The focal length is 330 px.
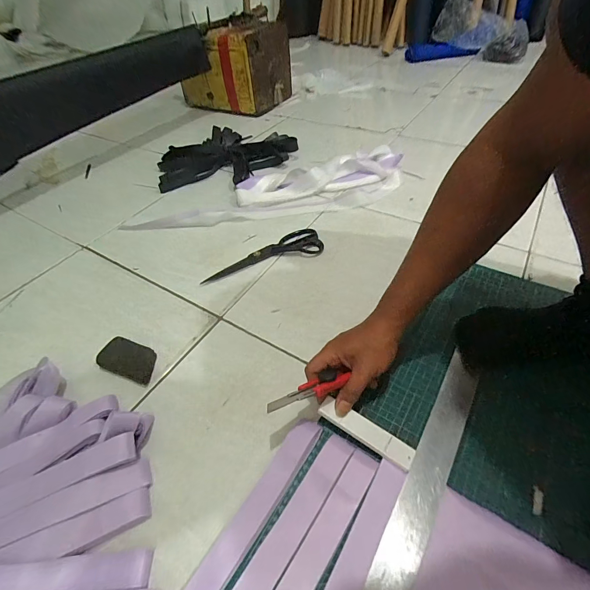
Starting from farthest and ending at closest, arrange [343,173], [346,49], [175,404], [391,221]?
1. [346,49]
2. [343,173]
3. [391,221]
4. [175,404]

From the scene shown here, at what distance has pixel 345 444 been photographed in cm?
38.1

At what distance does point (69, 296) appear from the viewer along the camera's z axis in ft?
1.94

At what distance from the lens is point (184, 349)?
19.78 inches

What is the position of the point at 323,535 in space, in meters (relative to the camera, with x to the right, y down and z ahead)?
(0.029, 0.243, 0.329)

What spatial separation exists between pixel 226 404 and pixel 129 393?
14.0 cm

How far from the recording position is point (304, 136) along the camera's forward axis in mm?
954

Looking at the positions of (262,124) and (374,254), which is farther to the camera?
(262,124)

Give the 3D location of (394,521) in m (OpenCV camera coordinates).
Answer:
(0.102, 0.231, 0.332)

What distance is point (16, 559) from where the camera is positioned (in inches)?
12.27

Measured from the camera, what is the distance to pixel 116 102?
91.7cm

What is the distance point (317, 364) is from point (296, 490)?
139 millimetres

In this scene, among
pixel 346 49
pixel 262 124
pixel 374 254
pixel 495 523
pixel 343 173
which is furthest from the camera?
pixel 346 49

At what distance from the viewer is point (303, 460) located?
1.238 feet

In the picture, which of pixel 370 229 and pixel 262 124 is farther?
pixel 262 124

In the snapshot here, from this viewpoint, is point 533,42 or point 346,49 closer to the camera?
point 533,42

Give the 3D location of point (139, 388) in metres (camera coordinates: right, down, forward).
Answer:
(-0.220, 0.131, 0.459)

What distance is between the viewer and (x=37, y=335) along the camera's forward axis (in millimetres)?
532

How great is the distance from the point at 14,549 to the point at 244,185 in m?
0.68

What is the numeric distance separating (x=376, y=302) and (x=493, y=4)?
191.7cm

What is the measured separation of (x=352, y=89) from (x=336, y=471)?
4.567ft

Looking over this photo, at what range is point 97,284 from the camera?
60.8cm

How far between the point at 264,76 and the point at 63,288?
890 millimetres
